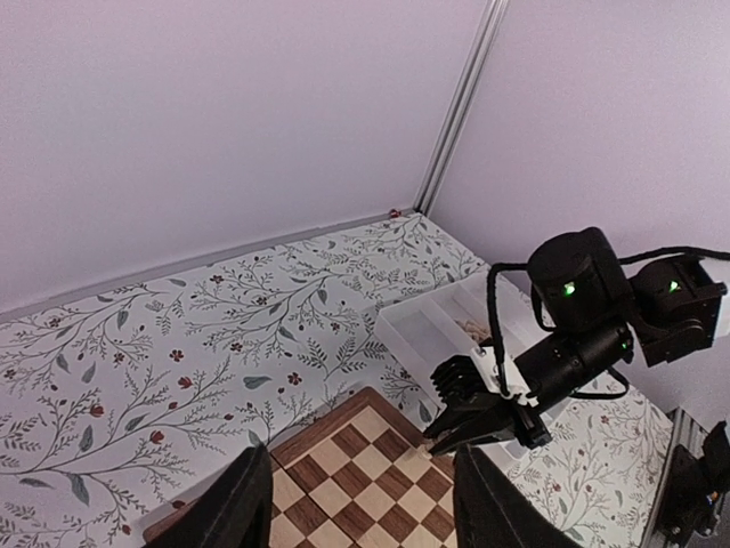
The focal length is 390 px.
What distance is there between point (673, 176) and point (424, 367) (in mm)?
539

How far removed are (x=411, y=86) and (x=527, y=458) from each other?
633 millimetres

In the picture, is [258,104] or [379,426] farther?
[258,104]

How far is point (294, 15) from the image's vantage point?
1.423ft

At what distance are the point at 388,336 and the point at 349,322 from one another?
0.062 metres

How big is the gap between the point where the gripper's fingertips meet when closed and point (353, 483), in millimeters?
279

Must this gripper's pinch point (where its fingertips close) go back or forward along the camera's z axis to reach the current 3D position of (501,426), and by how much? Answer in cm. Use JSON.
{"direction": "forward", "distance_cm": 19.4}

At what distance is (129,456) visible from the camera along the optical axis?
302mm

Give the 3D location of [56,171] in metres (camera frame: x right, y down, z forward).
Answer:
(-0.353, -0.112, 0.345)

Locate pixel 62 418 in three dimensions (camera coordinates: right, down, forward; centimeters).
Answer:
(-31.0, 15.5, 30.0)

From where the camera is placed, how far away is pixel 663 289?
25.3 centimetres

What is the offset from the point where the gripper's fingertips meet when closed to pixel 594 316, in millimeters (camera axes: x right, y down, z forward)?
(181, -14, 170)

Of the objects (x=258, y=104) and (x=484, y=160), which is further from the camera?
(x=484, y=160)

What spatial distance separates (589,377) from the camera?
0.918ft

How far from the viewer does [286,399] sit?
0.413m

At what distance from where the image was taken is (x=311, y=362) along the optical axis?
0.463 metres

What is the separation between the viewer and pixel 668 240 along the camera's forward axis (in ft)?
1.771

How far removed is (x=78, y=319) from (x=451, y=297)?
0.559 m

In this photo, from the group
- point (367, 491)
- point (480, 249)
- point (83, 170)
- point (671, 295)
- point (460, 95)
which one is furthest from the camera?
point (480, 249)

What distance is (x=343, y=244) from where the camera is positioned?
0.684m

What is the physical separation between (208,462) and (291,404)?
11.5cm

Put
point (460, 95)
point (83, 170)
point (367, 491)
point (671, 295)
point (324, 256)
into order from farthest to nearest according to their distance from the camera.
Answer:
1. point (460, 95)
2. point (324, 256)
3. point (83, 170)
4. point (367, 491)
5. point (671, 295)

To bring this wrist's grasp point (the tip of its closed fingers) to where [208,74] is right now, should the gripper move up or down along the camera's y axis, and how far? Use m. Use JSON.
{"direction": "up", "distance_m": 0.289}

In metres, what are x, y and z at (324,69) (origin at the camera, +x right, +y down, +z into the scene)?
(-0.055, -0.293, 0.521)

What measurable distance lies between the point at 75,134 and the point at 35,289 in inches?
8.67

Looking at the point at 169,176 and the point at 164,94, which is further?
the point at 169,176

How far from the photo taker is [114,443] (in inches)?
12.00
